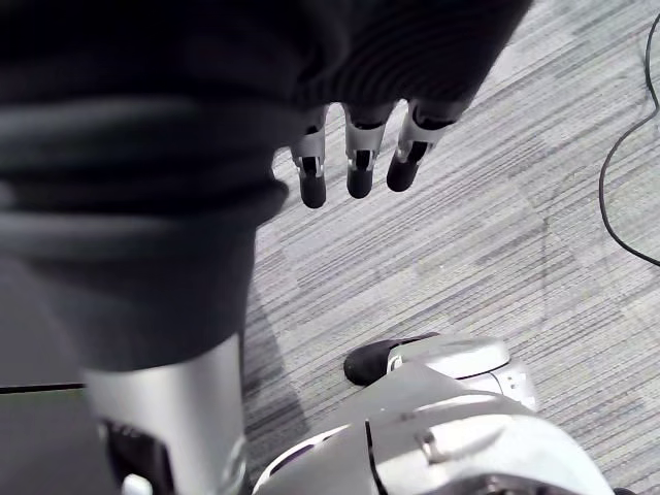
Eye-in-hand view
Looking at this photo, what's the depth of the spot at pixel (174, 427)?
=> 72mm
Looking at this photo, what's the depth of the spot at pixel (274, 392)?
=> 661mm
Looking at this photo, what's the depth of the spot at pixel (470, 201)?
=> 676mm
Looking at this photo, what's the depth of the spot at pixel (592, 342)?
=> 552mm
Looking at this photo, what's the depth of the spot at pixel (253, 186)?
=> 64mm
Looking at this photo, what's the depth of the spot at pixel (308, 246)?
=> 742mm
